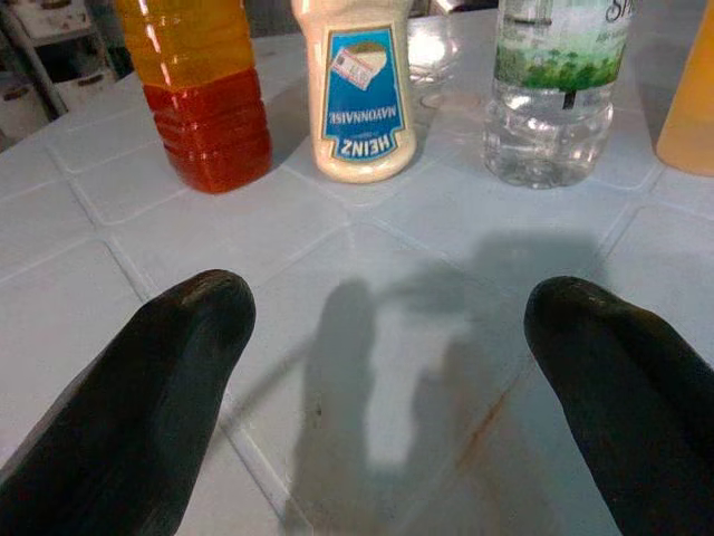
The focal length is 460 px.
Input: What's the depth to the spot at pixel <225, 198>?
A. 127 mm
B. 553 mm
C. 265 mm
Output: C
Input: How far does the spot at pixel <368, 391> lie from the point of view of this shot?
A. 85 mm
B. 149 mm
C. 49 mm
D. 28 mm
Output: B
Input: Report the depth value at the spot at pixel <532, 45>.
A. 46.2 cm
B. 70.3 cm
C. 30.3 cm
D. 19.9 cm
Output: D
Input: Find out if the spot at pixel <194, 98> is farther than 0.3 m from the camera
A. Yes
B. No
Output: B
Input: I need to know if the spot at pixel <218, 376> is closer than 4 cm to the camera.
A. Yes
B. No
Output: B
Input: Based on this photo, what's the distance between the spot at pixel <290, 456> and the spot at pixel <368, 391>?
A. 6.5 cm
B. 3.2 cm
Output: B
